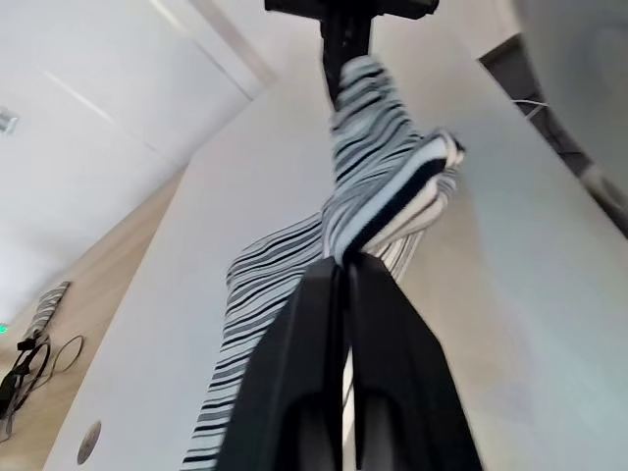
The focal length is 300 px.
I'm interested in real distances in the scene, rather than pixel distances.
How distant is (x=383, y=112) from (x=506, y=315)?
0.143 metres

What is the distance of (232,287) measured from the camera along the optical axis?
0.326 meters

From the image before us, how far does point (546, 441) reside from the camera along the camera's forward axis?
142 mm

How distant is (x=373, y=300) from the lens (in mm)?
69

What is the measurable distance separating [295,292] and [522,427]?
15.3 cm

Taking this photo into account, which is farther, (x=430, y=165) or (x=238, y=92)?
(x=238, y=92)

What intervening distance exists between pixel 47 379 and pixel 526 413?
2.500ft

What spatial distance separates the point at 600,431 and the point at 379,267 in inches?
5.73

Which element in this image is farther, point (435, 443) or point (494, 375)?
point (494, 375)

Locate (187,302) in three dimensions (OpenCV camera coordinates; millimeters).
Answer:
(-178, 68, 386)

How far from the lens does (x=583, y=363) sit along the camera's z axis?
5.87 inches

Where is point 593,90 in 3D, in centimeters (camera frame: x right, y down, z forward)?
(11.8, -7.0, 12.8)

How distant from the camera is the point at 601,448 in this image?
0.424 ft

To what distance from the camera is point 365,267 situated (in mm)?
81

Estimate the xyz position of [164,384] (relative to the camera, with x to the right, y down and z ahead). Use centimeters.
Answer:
(-17.5, 14.6, 32.6)

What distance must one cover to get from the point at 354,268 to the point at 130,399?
1.312 ft

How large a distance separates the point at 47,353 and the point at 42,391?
0.342 feet

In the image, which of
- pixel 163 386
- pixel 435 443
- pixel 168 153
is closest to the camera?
pixel 435 443

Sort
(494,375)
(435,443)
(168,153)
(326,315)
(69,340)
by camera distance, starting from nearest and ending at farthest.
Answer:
(435,443) → (326,315) → (494,375) → (69,340) → (168,153)

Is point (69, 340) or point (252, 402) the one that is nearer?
point (252, 402)

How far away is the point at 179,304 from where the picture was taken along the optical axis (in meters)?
0.399

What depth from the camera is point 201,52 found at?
0.662 m

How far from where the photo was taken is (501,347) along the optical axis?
0.173m
